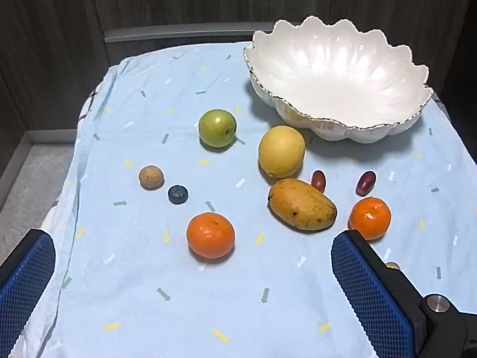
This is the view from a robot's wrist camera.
From what you can see on screen, is the white scalloped bowl at <335, 81> up or down from the blueberry?
Answer:
up
To get to the white scalloped bowl at <335, 81>, must the green apple move right or left in the picture?
Answer:
right
left or right: which way does the white scalloped bowl at <335, 81> go to reach the light blue cloth at <140, 344>?
Answer:
left
Measured from the camera, is the light blue cloth at <140, 344> closer or farther than the green apple?
Answer:
closer
As the camera sees it, how much left or right, up or down, and forward or back does the lemon at <280, 147> need to travel to get to the green apple at <217, 128>? (Unit: centimetres) A rough figure will do.
Answer:
7 cm left, 2 cm up, 4 cm forward
Would carrying the light blue cloth at <140, 344> to the white scalloped bowl at <335, 81> move it farther from the camera or closer to the camera?
Answer:
farther
To bring the blueberry to the lemon, is the motion to the right or to the left in the image?
Answer:
right
